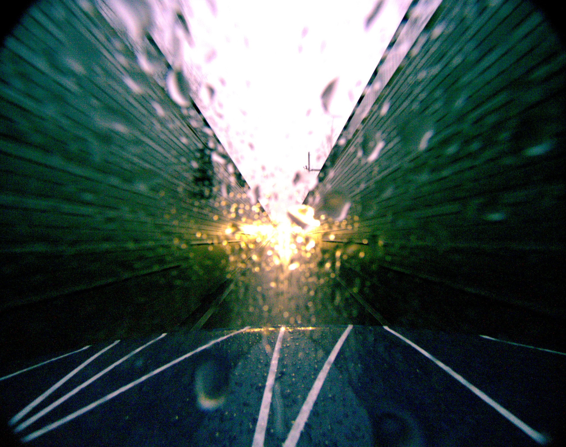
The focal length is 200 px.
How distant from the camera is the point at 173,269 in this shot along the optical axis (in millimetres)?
4792

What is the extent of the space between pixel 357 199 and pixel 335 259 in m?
3.45

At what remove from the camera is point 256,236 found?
18950mm

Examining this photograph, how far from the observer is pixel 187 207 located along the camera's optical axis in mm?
5453

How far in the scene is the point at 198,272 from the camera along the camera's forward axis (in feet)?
20.2

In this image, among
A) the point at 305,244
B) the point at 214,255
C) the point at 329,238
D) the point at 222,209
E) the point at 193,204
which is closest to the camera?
the point at 193,204

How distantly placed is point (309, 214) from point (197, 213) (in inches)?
460

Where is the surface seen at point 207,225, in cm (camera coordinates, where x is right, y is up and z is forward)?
(-264, 2, 688)

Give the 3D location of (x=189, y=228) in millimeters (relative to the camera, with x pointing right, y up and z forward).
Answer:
(-2675, -70, 5639)

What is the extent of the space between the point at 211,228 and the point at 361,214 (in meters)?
5.08

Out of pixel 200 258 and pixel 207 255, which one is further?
pixel 207 255

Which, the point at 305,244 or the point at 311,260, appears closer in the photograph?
the point at 311,260

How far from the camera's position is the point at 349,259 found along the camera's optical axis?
6674 millimetres

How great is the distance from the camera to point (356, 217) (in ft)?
19.9

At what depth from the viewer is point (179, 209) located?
16.4ft

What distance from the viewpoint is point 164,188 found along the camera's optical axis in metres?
4.41

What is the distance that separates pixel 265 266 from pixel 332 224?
3.56 m

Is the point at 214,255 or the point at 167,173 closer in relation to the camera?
the point at 167,173

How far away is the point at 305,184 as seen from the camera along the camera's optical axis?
2573 cm

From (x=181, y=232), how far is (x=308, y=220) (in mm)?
13857

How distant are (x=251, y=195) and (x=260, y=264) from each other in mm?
10747

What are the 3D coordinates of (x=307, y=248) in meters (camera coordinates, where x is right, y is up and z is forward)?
(1.51, -1.47, 12.88)

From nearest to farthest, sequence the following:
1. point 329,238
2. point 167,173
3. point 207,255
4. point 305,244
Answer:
point 167,173
point 207,255
point 329,238
point 305,244
